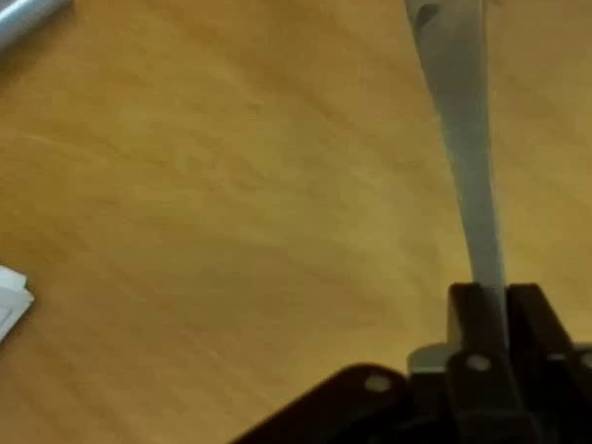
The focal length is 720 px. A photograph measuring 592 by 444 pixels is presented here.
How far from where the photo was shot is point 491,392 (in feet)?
0.38

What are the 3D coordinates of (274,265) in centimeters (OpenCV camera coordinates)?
(-0.6, 1.3, 21.2)

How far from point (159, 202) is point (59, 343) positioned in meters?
0.05

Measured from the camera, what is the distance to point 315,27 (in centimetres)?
22.9

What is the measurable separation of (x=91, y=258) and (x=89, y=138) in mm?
40

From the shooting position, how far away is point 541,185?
19.7cm

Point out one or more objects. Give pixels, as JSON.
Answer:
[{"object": "silvery fork", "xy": [465, 103]}]

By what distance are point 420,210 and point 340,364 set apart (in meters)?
0.05

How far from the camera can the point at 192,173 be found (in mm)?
227

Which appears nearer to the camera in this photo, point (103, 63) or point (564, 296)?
point (564, 296)

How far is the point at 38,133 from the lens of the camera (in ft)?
0.81

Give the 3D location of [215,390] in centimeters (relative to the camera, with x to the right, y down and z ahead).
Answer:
(-2.2, 4.8, 20.6)

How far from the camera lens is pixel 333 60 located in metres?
0.23

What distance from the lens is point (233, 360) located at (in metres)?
0.21

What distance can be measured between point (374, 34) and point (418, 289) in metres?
0.08

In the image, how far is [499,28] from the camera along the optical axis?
8.38 inches

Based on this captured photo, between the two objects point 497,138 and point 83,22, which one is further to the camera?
point 83,22

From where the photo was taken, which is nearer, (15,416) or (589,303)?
(589,303)
